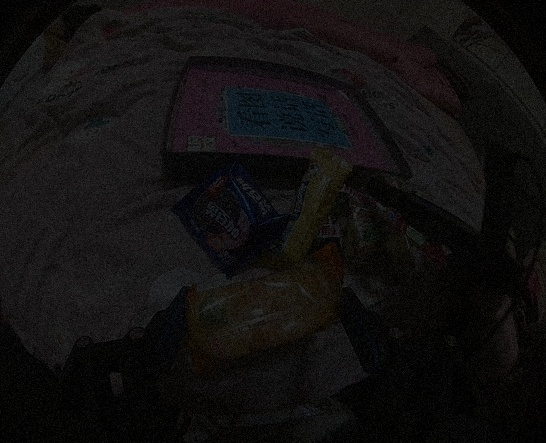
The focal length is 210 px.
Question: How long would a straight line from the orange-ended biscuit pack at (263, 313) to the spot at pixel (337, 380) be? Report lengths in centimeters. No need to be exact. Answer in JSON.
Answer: {"result_cm": 14}

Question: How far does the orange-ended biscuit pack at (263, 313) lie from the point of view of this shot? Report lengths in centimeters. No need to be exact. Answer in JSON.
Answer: {"result_cm": 10}

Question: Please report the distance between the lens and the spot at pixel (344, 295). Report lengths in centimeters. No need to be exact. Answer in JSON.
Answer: {"result_cm": 10}

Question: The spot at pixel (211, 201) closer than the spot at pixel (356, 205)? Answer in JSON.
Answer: {"result": true}

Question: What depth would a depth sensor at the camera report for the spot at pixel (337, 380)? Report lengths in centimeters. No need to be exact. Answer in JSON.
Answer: {"result_cm": 16}

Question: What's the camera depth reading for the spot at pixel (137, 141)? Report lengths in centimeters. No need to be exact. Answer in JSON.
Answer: {"result_cm": 17}

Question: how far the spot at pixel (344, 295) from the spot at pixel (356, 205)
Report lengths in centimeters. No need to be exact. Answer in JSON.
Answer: {"result_cm": 12}

